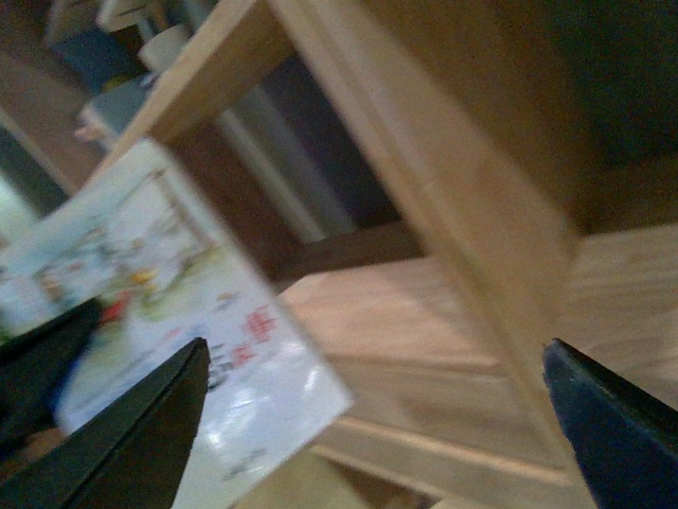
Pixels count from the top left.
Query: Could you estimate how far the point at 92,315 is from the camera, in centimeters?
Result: Roughly 22.9 cm
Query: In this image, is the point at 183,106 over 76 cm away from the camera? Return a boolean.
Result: False
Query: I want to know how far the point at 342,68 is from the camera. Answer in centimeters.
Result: Roughly 24.7 cm
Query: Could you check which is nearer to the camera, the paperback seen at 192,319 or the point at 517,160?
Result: The paperback seen at 192,319
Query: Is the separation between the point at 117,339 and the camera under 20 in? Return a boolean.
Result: True
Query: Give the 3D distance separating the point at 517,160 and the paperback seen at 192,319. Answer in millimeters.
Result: Roughly 278 mm
